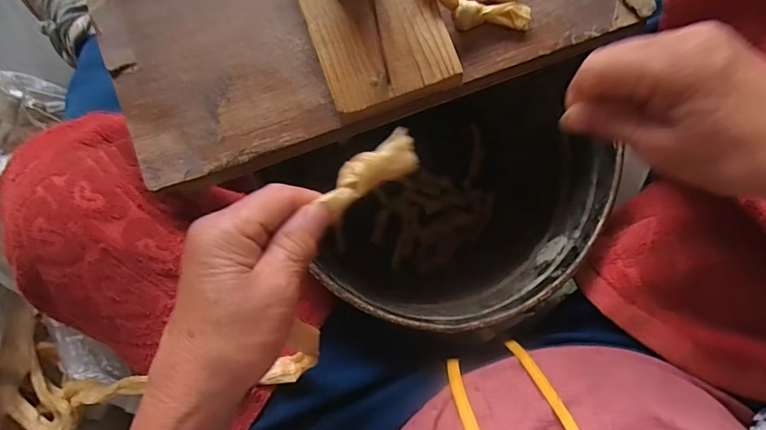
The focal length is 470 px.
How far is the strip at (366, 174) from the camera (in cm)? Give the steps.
Endpoints: (316, 203), (413, 138)
Actual size: about 6.8 cm
Size in pixels = sqrt((413 - 316)^2 + (203 - 138)^2) = 117 px
Depth = focal length * actual size / size in pixels = 470 * 6.8 / 117 = 27.3 cm
